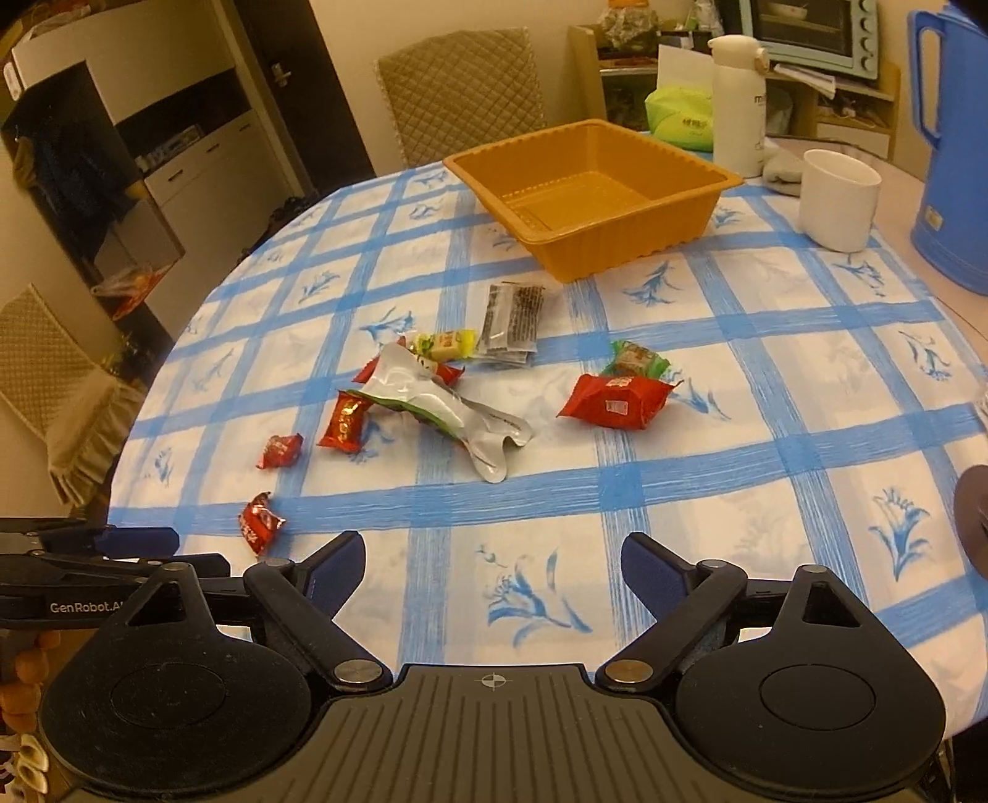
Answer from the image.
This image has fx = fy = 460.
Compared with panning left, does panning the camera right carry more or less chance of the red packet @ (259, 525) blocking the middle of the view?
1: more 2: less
2
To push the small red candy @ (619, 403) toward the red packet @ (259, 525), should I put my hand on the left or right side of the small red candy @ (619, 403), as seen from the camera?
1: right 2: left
1
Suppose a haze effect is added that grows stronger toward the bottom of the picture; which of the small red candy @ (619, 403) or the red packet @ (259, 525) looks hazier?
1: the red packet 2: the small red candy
1
